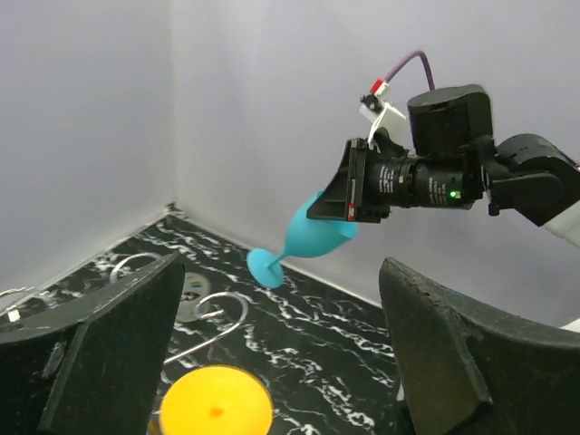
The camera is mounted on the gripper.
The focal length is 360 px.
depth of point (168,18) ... 79.8 cm
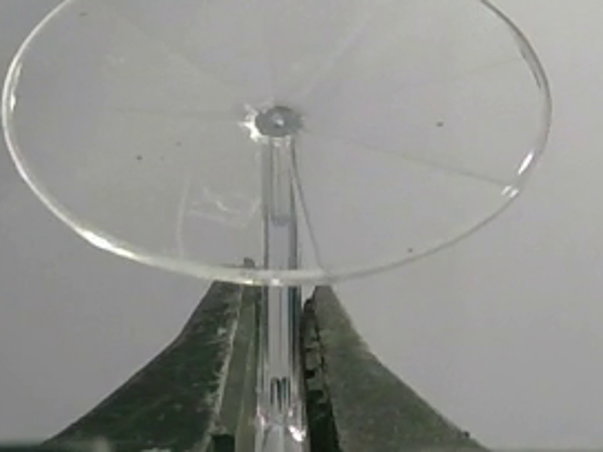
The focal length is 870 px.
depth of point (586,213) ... 70.8 cm
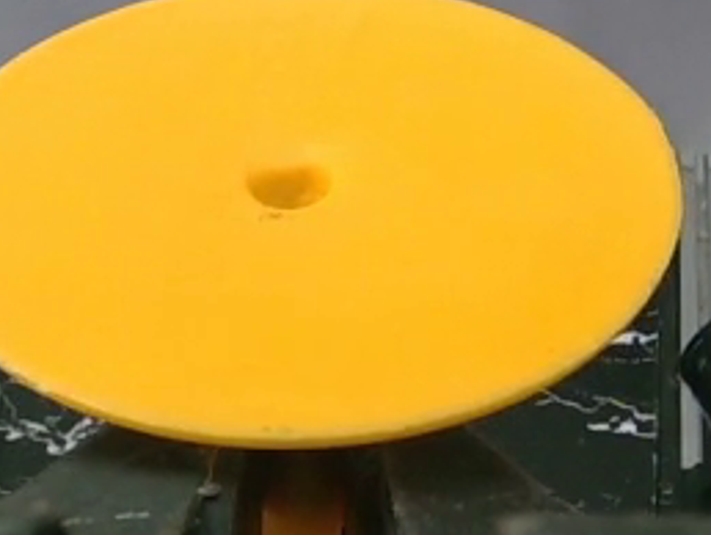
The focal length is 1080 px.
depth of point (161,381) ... 8.6 cm
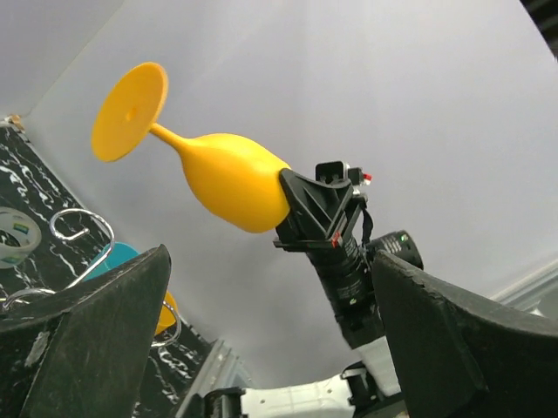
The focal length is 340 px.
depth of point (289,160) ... 73.7 cm
